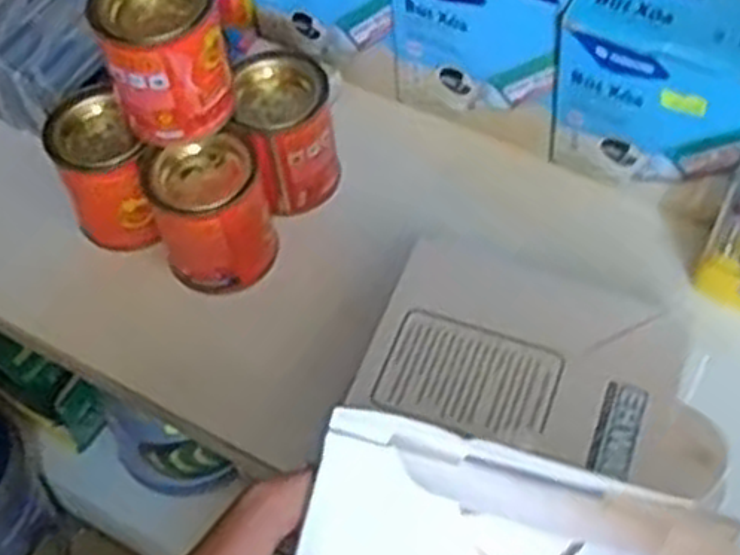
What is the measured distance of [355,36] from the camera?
567 millimetres

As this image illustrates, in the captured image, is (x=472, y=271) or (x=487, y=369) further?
(x=472, y=271)

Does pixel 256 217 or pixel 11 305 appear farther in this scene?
pixel 11 305

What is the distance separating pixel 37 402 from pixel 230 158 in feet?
1.22

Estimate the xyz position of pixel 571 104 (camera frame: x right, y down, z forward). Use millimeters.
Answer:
(98, -85, 509)

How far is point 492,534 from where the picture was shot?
325mm

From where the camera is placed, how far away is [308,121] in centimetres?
50.7

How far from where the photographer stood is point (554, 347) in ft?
1.51

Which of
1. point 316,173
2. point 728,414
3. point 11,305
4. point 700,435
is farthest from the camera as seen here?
point 11,305

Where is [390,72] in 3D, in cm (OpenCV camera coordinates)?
(1.2, -11.4, 57.5)

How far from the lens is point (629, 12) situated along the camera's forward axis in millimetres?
466

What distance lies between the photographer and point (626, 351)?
455 millimetres

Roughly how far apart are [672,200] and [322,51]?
0.21 meters

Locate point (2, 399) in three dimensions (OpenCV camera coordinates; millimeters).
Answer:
(-273, 90, 785)

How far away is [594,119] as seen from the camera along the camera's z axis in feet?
1.67

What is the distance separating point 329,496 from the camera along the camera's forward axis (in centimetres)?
32.5

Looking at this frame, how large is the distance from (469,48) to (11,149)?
11.43 inches

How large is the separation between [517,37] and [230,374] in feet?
1.06

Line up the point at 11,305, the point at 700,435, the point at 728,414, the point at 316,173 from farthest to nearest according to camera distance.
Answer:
the point at 11,305
the point at 316,173
the point at 728,414
the point at 700,435

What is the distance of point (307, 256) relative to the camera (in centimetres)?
70.9

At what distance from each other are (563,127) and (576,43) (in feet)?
0.20

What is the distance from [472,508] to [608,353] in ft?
0.51

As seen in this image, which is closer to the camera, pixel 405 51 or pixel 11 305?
pixel 405 51
